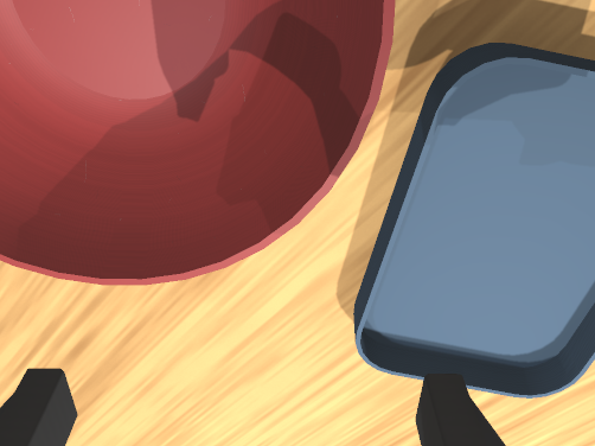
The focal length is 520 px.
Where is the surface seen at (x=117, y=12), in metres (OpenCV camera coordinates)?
(-0.066, -0.078, 0.188)

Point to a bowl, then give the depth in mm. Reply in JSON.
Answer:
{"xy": [135, 90], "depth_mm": 204}

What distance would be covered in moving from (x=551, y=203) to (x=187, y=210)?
153mm

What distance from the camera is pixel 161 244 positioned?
0.197 meters

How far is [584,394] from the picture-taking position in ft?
0.954

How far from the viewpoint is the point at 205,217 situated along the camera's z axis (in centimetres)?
19.7

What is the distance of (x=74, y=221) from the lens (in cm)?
20.1

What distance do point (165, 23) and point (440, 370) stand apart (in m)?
0.207

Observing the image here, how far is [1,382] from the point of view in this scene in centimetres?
31.1

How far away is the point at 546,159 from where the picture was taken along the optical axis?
0.214 m

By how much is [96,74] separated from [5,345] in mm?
182

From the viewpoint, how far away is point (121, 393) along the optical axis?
31.1 cm

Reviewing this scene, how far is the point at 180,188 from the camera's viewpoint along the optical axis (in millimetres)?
205

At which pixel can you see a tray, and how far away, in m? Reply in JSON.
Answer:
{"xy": [516, 222], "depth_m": 0.230}

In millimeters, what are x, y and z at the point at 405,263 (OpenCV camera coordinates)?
(51, 19, 245)
